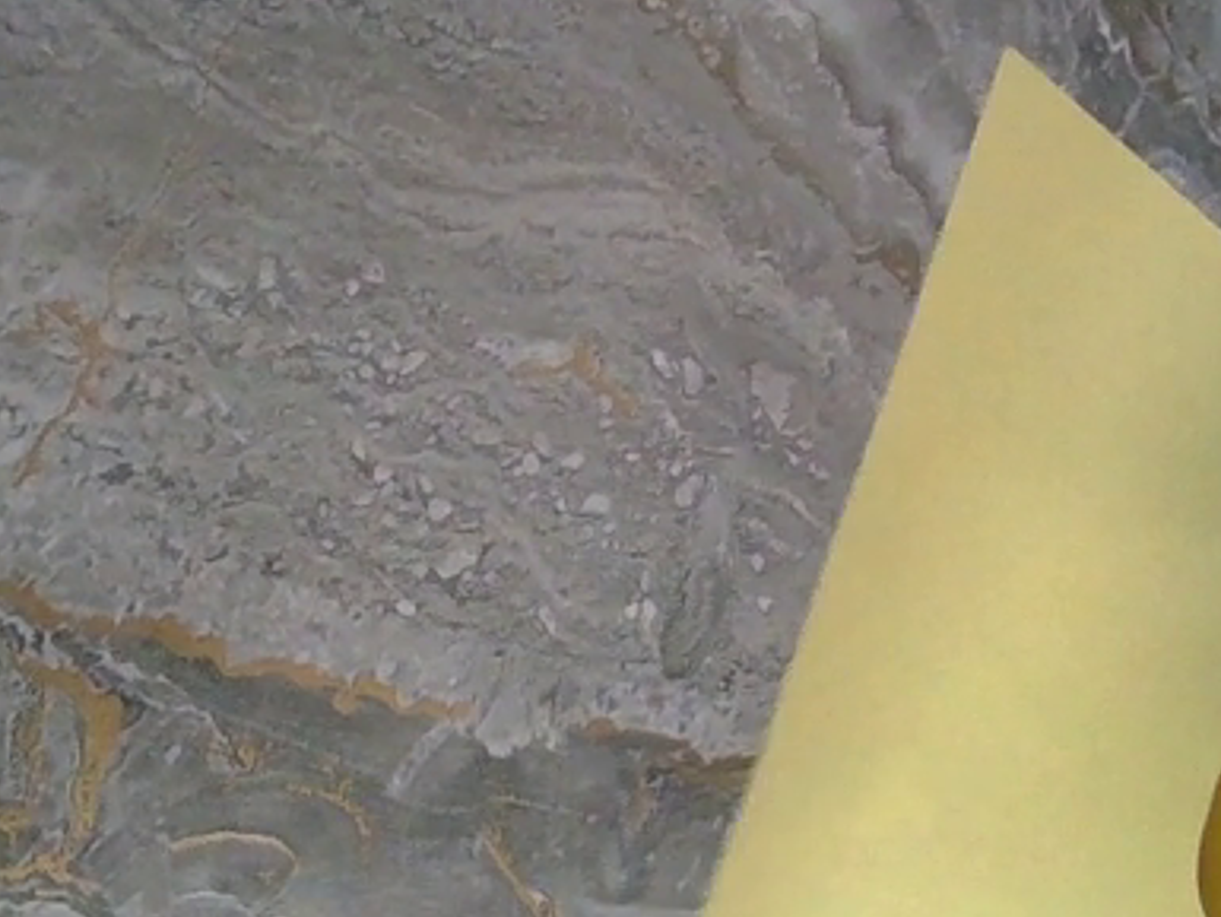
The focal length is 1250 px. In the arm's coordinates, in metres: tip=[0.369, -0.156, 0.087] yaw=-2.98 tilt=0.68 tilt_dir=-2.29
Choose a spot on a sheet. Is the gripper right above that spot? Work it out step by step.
Sheet: pixel (1079, 715)
Going straight down, the gripper lands at: (267, 637)
Error right in the picture ~ 0.158 m
Error up in the picture ~ -0.036 m
Picture right, in the arm's axes = (cos(yaw), sin(yaw)) = (cos(-2.98), sin(-2.98)) = (-0.987, -0.161)
Picture up, in the arm's axes = (-sin(yaw), cos(yaw)) = (0.161, -0.987)
Move = error right * picture right + error up * picture up = 0.158 * (-0.987, -0.161) + (-0.036) * (0.161, -0.987) = (-0.162, 0.010) m
Goal = tip + move = (0.369, -0.156) + (-0.162, 0.010) = (0.207, -0.146) m
Length of the move = sqrt((-0.162)**2 + 0.010**2) = 0.162 m
Lined up (within 0.02 m)? 0.162 >= 0.02, so no
